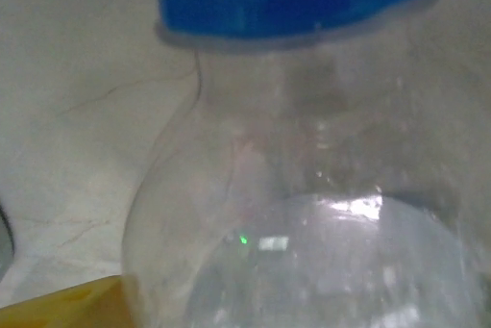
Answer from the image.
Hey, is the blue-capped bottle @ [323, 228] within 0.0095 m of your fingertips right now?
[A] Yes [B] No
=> B
